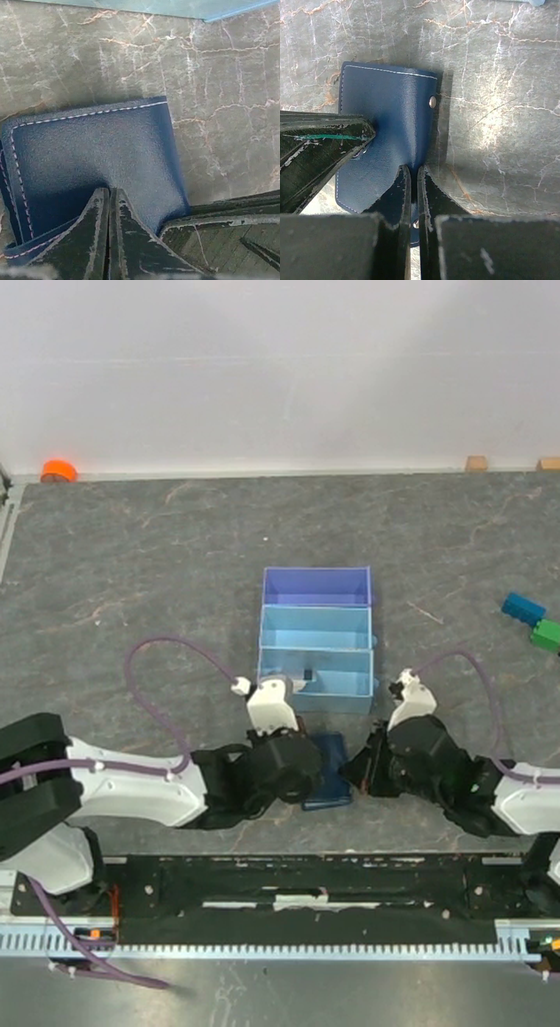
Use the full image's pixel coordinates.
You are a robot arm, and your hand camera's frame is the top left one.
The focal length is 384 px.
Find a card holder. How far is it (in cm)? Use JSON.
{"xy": [87, 150], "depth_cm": 14.9}
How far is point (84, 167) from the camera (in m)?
0.15
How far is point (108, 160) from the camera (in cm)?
15.3
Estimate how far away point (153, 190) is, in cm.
16.3
